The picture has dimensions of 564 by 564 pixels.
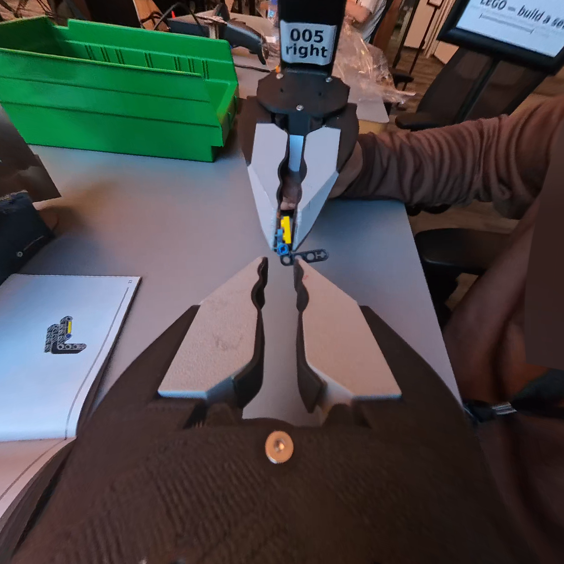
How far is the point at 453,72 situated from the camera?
936mm

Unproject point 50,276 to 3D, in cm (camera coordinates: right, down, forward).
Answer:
(-19.5, -0.5, 20.0)

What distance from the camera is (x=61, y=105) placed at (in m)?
0.284

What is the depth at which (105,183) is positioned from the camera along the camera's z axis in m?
0.290

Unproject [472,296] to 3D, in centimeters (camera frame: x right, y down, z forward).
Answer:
(21.8, 1.6, 27.1)

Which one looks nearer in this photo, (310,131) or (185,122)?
(310,131)

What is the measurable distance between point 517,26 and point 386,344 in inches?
29.44

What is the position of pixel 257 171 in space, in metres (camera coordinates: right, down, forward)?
(-0.017, -0.076, 0.163)

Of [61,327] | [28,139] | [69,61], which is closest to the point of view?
[61,327]

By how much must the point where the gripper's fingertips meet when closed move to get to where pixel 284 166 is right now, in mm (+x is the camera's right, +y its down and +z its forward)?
(2, -70, 21)

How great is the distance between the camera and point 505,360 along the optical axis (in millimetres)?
212

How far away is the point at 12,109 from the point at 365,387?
47.9cm

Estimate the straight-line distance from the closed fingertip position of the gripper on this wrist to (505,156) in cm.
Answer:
33.6

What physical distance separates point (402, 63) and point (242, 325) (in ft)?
16.054

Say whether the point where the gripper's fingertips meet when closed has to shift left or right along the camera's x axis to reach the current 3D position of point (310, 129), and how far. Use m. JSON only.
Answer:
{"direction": "right", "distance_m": 0.023}

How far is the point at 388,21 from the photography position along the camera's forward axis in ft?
7.865

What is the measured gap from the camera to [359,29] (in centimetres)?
199.4

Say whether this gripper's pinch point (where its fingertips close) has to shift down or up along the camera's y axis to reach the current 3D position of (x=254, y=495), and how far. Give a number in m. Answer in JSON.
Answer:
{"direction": "down", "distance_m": 0.054}

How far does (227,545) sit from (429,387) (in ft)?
0.190

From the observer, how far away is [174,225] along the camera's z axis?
0.844 ft

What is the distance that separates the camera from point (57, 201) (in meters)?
0.261

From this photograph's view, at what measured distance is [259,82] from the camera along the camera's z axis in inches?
7.46

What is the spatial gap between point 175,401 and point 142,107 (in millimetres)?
355

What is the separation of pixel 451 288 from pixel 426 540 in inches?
16.34

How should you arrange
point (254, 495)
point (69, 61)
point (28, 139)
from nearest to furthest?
1. point (254, 495)
2. point (69, 61)
3. point (28, 139)

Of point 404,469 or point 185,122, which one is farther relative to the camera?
point 185,122

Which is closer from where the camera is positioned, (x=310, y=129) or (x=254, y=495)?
(x=254, y=495)
